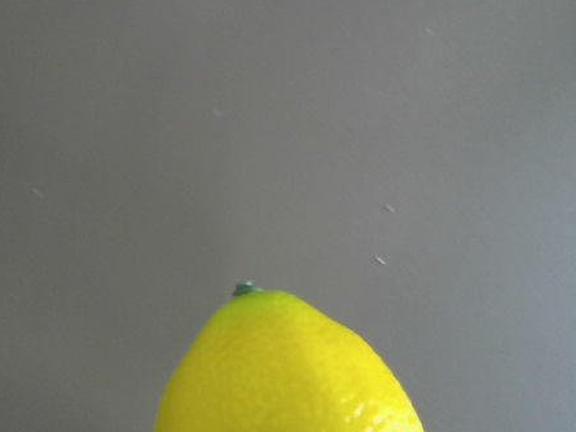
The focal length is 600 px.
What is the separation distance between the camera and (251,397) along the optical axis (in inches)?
4.63

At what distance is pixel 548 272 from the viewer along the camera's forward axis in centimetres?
31.2

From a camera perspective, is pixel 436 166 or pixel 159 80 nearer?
pixel 159 80

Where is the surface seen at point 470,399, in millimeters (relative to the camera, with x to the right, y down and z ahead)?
(83, 83, 284)

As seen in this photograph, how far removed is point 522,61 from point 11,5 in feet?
0.856

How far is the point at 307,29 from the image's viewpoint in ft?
0.957

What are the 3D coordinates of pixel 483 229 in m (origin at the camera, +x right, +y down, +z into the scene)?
(0.096, 0.007, 0.304)

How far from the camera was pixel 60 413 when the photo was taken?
226mm

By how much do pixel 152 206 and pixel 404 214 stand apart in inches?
4.70

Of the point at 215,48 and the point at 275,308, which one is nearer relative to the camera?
the point at 275,308

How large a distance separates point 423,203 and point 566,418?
122mm

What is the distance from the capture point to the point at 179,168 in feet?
0.847

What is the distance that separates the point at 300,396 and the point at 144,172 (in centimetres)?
15.9

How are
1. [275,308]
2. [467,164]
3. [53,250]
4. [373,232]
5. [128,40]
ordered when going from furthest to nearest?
[467,164]
[373,232]
[128,40]
[53,250]
[275,308]

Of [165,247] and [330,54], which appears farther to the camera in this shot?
[330,54]

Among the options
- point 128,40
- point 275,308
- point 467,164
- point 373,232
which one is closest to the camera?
point 275,308

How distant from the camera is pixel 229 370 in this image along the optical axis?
0.404 ft

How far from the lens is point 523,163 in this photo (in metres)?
0.320

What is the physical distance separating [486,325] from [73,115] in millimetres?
212

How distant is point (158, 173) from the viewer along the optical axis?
255 millimetres

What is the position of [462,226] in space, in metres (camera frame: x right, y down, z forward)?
(0.085, 0.005, 0.300)

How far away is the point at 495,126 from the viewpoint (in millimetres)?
319

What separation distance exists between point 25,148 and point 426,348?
0.642 feet
